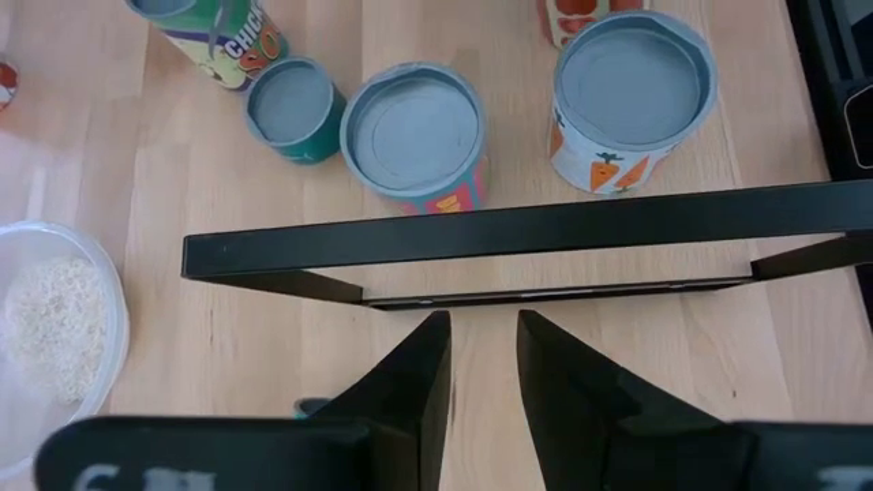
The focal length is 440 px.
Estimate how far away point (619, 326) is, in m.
0.263
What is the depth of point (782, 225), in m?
0.092
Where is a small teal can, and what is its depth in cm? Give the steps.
Position in the image: (295, 101)
Endpoints: (274, 148), (325, 72)
Size in the image = sqrt((325 - 274)^2 + (148 - 72)^2) = 92 px
True size: about 6.1 cm
Distance = focal length * true size / size in the image = 440 * 6.1 / 92 = 29.2 cm
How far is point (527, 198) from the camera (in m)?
0.241
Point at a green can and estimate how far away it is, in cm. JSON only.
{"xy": [225, 33], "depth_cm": 28.1}
